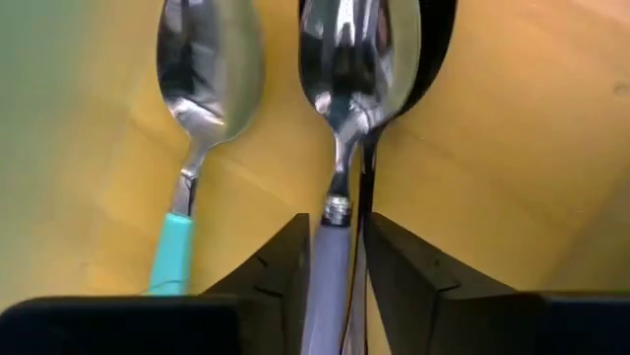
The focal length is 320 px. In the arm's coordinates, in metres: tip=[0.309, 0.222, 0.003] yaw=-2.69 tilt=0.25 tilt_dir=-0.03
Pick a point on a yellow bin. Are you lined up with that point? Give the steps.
Yellow bin: at (492, 148)
Going straight down, the gripper lands at: (344, 232)
Error right in the picture: about 0.047 m
Error up in the picture: about 0.028 m
Picture right, in the arm's axes = (cos(yaw), sin(yaw)) = (cos(-2.69), sin(-2.69)) = (-0.900, -0.436)
Picture up, in the arm's axes = (-sin(yaw), cos(yaw)) = (0.436, -0.900)
Move = error right * picture right + error up * picture up = 0.047 * (-0.900, -0.436) + 0.028 * (0.436, -0.900) = (-0.030, -0.046) m
Target = tip + move = (0.309, 0.222) + (-0.030, -0.046) = (0.279, 0.176) m
Length of the move = sqrt((-0.030)^2 + (-0.046)^2) = 0.055 m
Lined up (within 0.02 m)? 0.055 >= 0.02, so no
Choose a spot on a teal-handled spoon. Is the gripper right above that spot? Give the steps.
Teal-handled spoon: at (197, 108)
Going straight down, the gripper lands at: (344, 232)
Error right in the picture: about -0.048 m
Error up in the picture: about 0.040 m
Picture right, in the arm's axes = (cos(yaw), sin(yaw)) = (cos(-2.69), sin(-2.69)) = (-0.900, -0.436)
Picture up, in the arm's axes = (-sin(yaw), cos(yaw)) = (0.436, -0.900)
Move = error right * picture right + error up * picture up = -0.048 * (-0.900, -0.436) + 0.040 * (0.436, -0.900) = (0.061, -0.015) m
Target = tip + move = (0.309, 0.222) + (0.061, -0.015) = (0.370, 0.207) m
Length of the move = sqrt(0.061^2 + (-0.015)^2) = 0.063 m
Lined up (within 0.02 m)? 0.063 >= 0.02, so no
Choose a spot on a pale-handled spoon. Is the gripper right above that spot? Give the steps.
Pale-handled spoon: at (339, 117)
Going straight down, the gripper lands at: (344, 232)
Error right in the picture: about -0.001 m
Error up in the picture: about 0.038 m
Picture right, in the arm's axes = (cos(yaw), sin(yaw)) = (cos(-2.69), sin(-2.69)) = (-0.900, -0.436)
Picture up, in the arm's axes = (-sin(yaw), cos(yaw)) = (0.436, -0.900)
Move = error right * picture right + error up * picture up = -0.001 * (-0.900, -0.436) + 0.038 * (0.436, -0.900) = (0.017, -0.034) m
Target = tip + move = (0.309, 0.222) + (0.017, -0.034) = (0.326, 0.188) m
Length of the move = sqrt(0.017^2 + (-0.034)^2) = 0.038 m
Lined up (within 0.02 m)? 0.038 >= 0.02, so no
